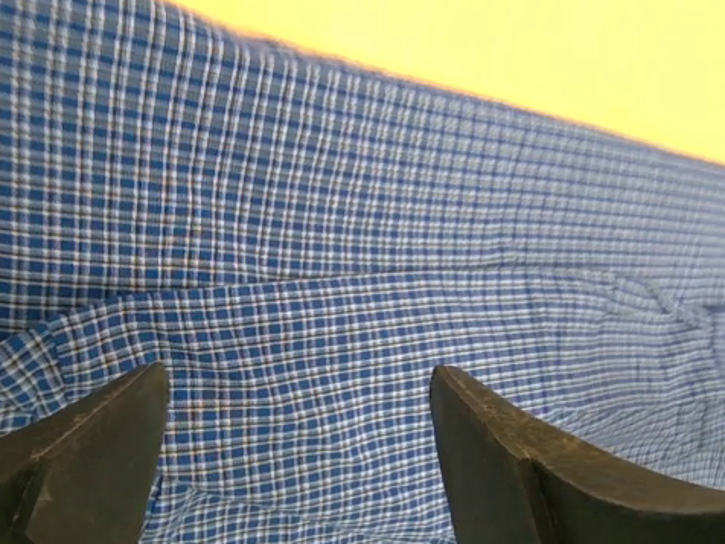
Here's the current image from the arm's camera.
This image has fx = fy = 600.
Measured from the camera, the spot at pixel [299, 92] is 218 millimeters away.
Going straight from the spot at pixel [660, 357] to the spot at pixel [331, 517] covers 253 millimeters.
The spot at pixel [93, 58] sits 177 millimeters from the camera.
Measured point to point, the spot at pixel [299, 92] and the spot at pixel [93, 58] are 70 millimeters apart.
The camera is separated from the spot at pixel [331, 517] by 243 millimeters.
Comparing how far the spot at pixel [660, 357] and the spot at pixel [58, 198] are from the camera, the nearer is the spot at pixel [58, 198].
